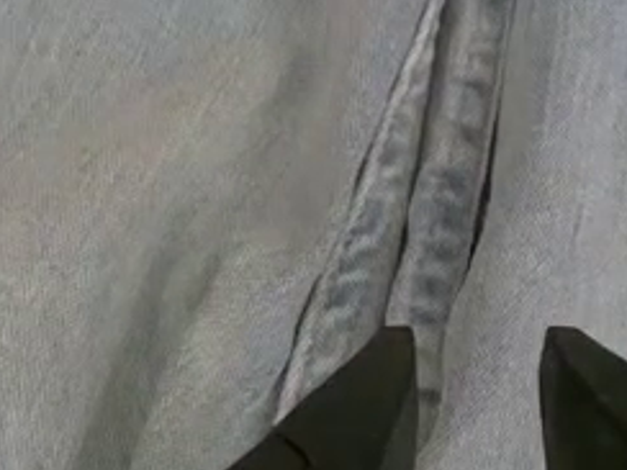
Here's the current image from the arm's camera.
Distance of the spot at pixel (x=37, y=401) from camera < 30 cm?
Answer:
yes
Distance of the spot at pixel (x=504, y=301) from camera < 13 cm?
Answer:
no
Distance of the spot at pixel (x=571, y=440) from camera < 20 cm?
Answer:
yes
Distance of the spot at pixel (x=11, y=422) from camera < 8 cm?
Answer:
no
